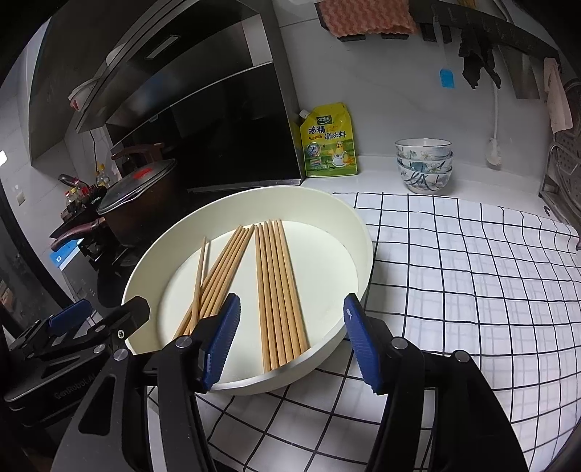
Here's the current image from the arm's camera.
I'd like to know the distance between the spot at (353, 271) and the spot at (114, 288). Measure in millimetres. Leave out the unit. 474
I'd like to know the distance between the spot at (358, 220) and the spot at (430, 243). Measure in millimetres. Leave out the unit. 147
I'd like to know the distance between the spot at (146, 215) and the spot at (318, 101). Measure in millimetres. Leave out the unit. 445
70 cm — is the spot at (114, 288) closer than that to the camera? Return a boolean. true
